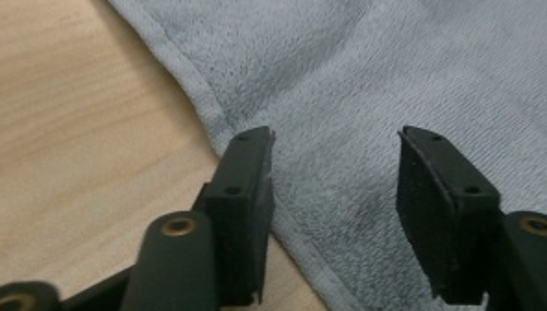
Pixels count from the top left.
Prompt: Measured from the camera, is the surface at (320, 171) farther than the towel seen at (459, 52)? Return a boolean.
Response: False

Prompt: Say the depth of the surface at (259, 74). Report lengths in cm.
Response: Somewhere near 11.7 cm.

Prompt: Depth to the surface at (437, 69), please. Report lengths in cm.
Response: About 15.2 cm.

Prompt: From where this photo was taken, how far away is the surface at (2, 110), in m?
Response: About 0.114 m from the camera.

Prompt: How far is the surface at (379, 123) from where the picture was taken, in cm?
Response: Maybe 12.3 cm.

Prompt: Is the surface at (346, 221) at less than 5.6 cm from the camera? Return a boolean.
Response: False

